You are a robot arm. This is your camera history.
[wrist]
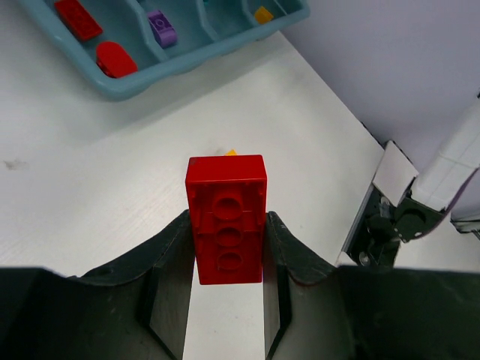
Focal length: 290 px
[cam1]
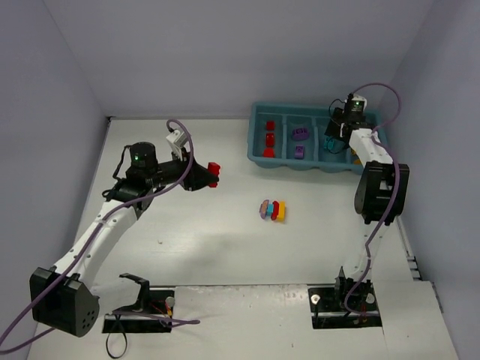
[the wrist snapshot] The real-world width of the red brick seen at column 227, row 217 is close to 0.03 m.
